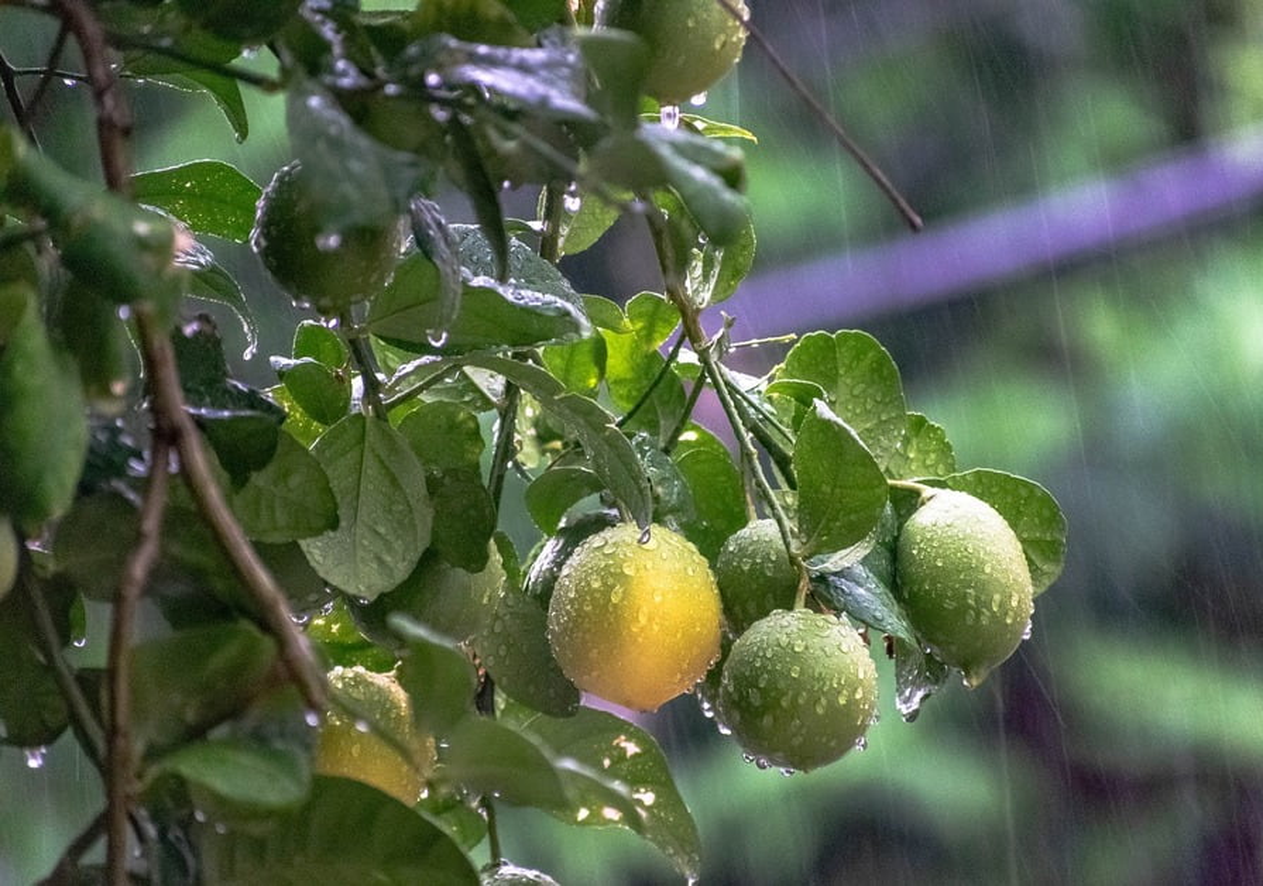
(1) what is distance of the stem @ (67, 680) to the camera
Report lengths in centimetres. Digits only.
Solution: 65.6
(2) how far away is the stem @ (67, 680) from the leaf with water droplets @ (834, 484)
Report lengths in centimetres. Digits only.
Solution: 27.4
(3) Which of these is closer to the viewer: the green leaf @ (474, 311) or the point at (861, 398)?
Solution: green leaf @ (474, 311)
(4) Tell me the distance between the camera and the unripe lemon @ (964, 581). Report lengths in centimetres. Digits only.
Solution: 81.4
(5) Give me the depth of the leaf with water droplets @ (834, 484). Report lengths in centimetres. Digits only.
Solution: 79.4
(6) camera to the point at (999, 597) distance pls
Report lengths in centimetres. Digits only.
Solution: 82.0
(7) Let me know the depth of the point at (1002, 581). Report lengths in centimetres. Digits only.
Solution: 82.3
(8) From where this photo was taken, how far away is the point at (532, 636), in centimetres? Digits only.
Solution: 84.6
